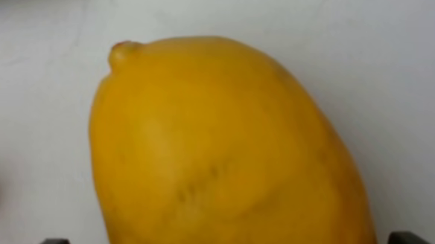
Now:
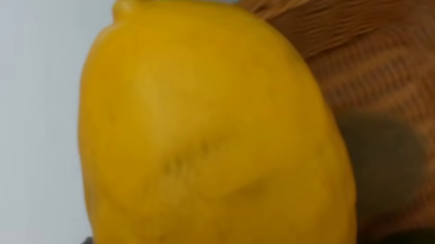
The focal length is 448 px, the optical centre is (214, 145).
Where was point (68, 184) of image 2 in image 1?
out of view
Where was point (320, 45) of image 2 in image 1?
out of view
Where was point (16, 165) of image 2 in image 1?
out of view
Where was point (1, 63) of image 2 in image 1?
out of view
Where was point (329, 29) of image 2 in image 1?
out of view
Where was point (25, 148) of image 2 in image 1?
out of view
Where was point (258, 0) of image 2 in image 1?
out of view
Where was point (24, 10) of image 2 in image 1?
out of view
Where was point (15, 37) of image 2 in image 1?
out of view
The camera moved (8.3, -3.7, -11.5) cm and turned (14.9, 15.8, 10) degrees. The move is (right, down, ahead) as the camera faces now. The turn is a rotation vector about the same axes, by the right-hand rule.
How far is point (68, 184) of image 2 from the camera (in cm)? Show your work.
In image 1: out of view, so can't triangulate
Depth ≈ 26.4 cm
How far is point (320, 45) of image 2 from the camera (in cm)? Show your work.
In image 1: out of view, so can't triangulate
Depth ≈ 27.6 cm
